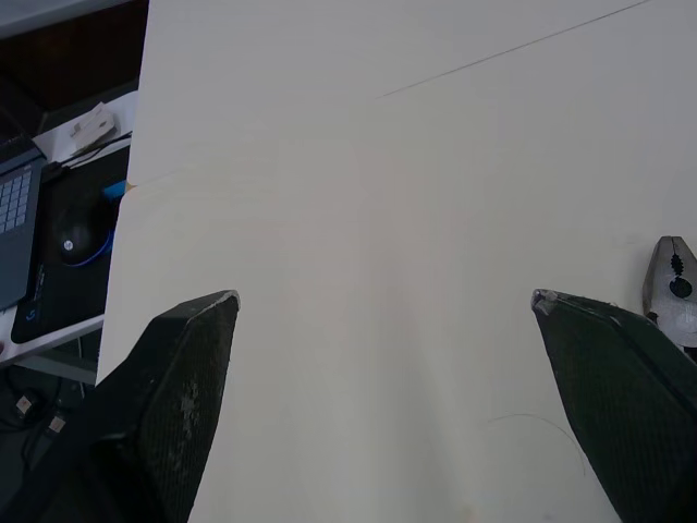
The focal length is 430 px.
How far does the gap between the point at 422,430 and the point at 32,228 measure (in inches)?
24.51

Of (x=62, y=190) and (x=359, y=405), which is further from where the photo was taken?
(x=62, y=190)

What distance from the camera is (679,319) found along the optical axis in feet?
0.64

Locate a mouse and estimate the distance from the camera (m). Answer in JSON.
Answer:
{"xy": [71, 234], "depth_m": 0.555}

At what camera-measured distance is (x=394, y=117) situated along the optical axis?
0.35m

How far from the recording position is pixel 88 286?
20.41 inches

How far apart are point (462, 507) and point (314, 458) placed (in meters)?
0.08

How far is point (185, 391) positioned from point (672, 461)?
0.07m

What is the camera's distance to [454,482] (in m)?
0.21

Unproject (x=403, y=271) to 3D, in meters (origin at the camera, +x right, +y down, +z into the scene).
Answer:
(0.032, 0.005, 0.271)

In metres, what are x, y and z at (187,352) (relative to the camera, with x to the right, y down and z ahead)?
(-0.028, 0.015, 0.071)

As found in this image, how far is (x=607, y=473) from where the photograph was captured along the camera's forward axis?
0.07 meters

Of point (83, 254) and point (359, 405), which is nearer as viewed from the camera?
point (359, 405)

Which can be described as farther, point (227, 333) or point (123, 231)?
point (123, 231)

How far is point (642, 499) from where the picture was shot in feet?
0.22

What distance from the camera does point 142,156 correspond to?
443mm

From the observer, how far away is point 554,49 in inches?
13.24

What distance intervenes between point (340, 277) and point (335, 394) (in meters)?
0.08
